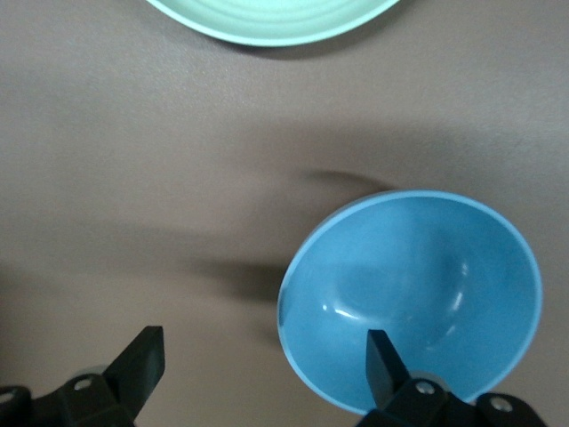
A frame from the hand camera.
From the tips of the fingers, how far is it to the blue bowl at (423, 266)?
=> 12 cm
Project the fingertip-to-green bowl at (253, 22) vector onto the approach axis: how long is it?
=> 3 cm
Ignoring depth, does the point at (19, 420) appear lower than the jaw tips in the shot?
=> yes
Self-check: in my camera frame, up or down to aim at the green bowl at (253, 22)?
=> up
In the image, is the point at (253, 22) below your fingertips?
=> no
